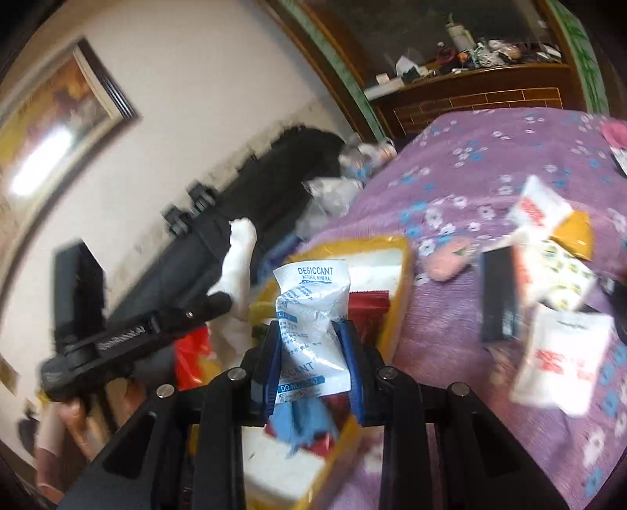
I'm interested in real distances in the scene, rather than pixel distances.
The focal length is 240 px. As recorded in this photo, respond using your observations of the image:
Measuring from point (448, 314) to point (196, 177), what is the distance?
4.559 feet

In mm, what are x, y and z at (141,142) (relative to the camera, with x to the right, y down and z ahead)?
(-962, -678, 971)

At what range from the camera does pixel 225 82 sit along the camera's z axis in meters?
1.143

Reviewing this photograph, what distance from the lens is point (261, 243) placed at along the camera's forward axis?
3.801ft

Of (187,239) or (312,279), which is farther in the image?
(187,239)

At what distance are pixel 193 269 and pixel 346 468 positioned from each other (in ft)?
3.562

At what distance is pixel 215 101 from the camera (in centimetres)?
114.9

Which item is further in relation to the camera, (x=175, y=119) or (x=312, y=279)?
(x=175, y=119)

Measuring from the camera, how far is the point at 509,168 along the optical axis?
27.3 centimetres

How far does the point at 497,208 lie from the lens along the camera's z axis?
22.6cm

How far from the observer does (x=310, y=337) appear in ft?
0.381

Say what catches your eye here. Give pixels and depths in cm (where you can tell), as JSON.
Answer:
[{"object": "yellow-rimmed box", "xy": [396, 283]}, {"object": "red pouch", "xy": [368, 308], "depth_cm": 24.2}, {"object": "desiccant packet", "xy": [309, 309], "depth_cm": 12.7}]

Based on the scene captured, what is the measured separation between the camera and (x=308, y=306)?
12.8cm

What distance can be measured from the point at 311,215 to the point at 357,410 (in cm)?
101.9

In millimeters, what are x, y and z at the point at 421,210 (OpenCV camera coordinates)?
(146, -72, 296)

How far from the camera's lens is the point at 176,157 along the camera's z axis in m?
1.112

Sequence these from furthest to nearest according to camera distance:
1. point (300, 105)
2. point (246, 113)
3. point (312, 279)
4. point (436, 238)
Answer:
point (300, 105) → point (246, 113) → point (436, 238) → point (312, 279)

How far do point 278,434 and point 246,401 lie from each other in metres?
0.114
